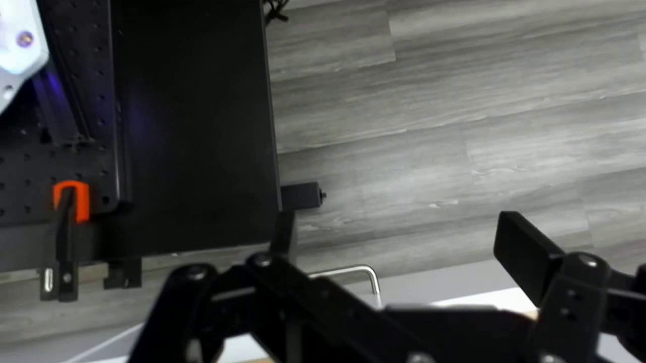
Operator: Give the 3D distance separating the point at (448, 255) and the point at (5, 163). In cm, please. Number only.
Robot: 104.7
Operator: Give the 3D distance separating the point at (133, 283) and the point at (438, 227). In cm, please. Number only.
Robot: 91.6
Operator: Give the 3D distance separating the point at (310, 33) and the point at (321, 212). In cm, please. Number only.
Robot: 60.1
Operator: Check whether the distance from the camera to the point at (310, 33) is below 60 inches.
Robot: Yep
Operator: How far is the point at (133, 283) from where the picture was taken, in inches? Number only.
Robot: 16.0
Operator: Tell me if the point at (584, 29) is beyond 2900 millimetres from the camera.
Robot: Nope
